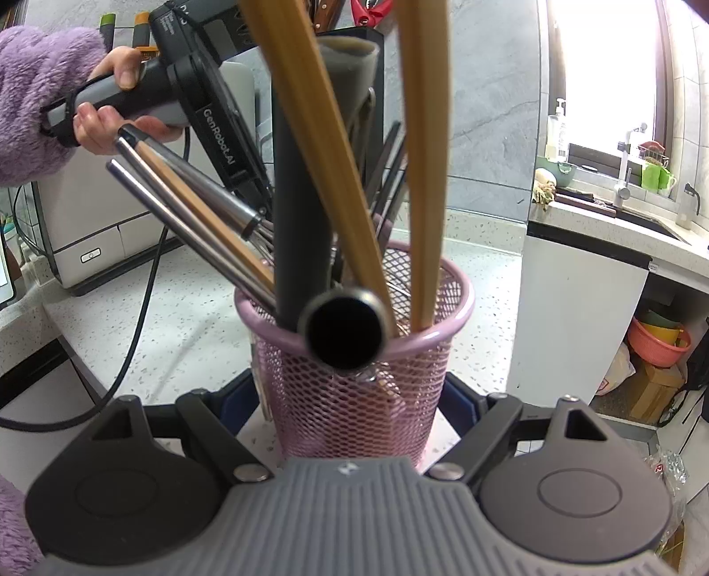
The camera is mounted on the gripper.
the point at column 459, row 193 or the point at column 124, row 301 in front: The point at column 124, row 301
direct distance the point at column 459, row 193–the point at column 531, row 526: 35.4 centimetres
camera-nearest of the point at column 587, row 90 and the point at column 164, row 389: The point at column 164, row 389
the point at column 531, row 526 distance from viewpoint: 3.9 centimetres
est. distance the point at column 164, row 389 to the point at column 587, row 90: 158.0 centimetres
